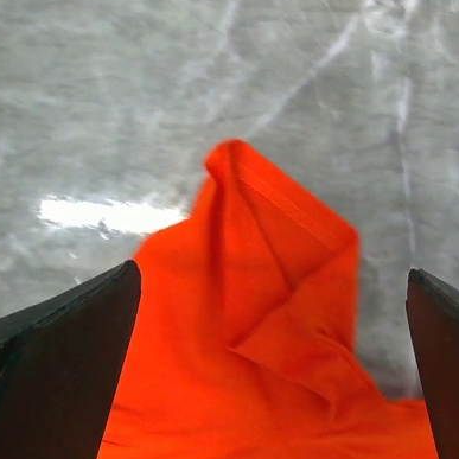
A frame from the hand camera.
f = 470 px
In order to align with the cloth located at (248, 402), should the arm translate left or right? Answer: left
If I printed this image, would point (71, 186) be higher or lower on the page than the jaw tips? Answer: higher
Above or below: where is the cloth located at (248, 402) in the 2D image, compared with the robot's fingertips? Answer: below
